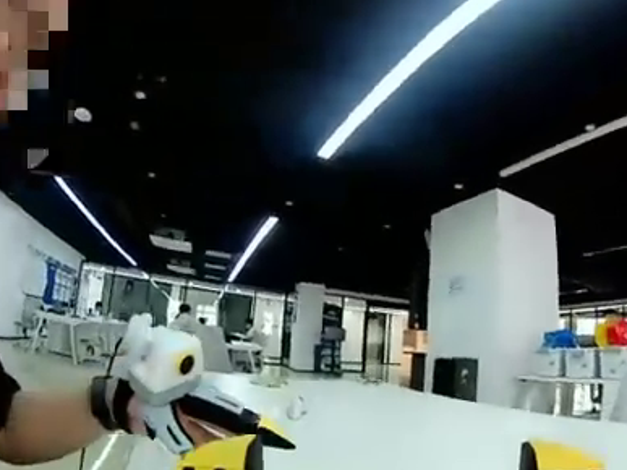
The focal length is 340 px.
Measure how far point (319, 438) and point (350, 99) are from each other.
a: 1.2 metres
b: 2.5 metres
-> b
What depth would a depth sensor at the camera report for point (300, 73)?
a: 2.4 metres
b: 1.7 metres
-> a
Which has more distance from the camera: point (624, 440) or point (350, 99)?
a: point (350, 99)
b: point (624, 440)
-> a
